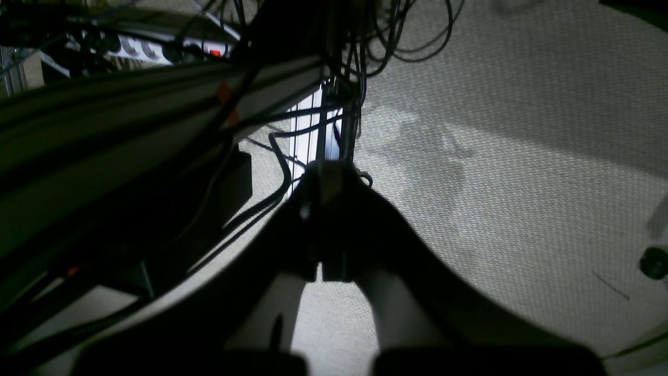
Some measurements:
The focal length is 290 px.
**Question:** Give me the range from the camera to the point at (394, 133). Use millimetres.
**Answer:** 615

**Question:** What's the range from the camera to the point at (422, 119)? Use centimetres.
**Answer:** 58.9

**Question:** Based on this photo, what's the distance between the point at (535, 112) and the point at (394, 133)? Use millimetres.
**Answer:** 264

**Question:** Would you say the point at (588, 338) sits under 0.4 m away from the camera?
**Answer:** No

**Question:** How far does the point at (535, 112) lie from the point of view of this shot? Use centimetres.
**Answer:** 53.8

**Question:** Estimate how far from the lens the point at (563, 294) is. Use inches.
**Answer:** 28.7

